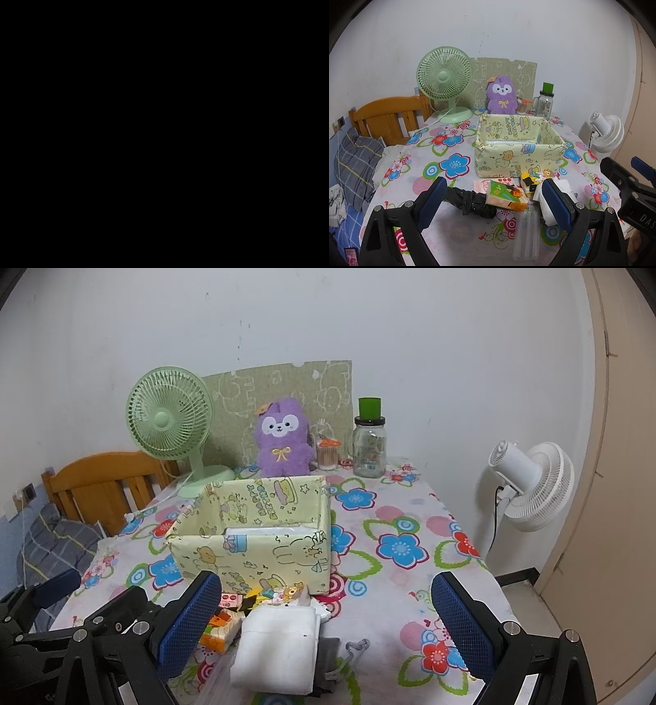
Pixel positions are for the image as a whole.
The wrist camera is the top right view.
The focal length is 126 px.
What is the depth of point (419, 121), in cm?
68.2
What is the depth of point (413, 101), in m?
0.58
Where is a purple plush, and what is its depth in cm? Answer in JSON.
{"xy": [502, 98], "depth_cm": 53.8}
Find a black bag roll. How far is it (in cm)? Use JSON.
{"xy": [470, 201], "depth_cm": 20.5}
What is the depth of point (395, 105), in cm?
57.7
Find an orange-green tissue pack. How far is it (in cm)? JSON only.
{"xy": [505, 194], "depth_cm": 20.6}
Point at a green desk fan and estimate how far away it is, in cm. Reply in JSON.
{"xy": [445, 84], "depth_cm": 38.9}
